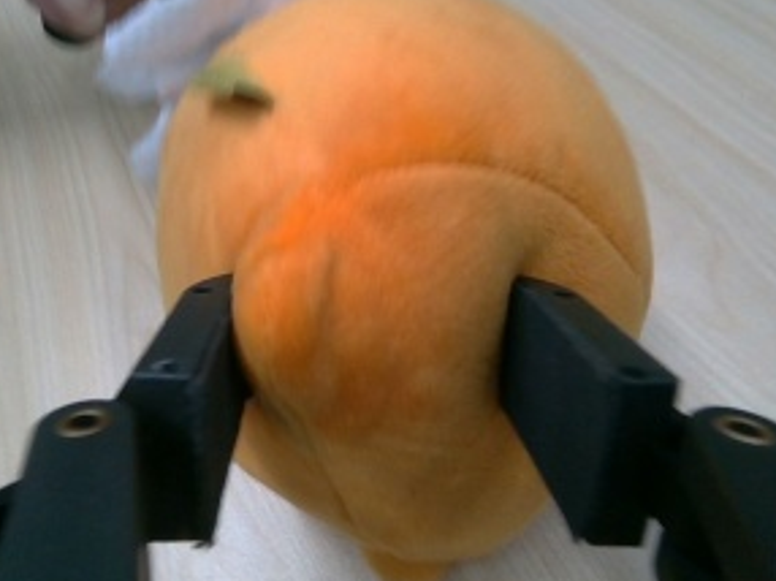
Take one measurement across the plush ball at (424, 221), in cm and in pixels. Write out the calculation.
Physical span ~ 9.6 cm
Endpoints: (237, 461), (562, 46)
Span in pixels = sqrt((562 - 237)**2 + (461 - 46)**2) = 527 px
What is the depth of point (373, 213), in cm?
8.3
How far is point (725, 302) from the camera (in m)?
0.18
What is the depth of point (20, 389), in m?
0.21
